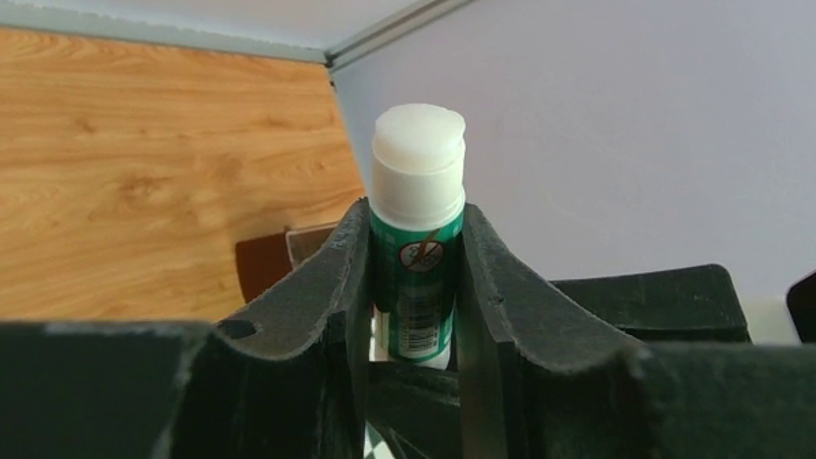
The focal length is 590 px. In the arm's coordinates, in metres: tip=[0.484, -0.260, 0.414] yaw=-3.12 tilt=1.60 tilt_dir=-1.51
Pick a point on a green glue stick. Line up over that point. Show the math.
Green glue stick: at (418, 135)
Spot straight below the gripper: left of the image
Error right in the image ≈ -0.036 m (as if seen from straight overhead; perspective puts the point's pixel right of the landing spot)
Error up in the image ≈ -0.014 m
Image right, in the arm's axes = (cos(yaw), sin(yaw)) = (cos(-3.12), sin(-3.12)) = (-1.000, -0.022)
Image up, in the arm's axes = (-sin(yaw), cos(yaw)) = (0.022, -1.000)
Move = error right · image right + error up · image up = -0.036 · (-1.000, -0.022) + (-0.014) · (0.022, -1.000) = (0.036, 0.015) m
New position = tip + move = (0.484, -0.260) + (0.036, 0.015) = (0.520, -0.245) m
Distance to move = √(0.036² + 0.015²) = 0.039 m
Already lined up (within 0.02 m)? 0.039 ≥ 0.02, so no
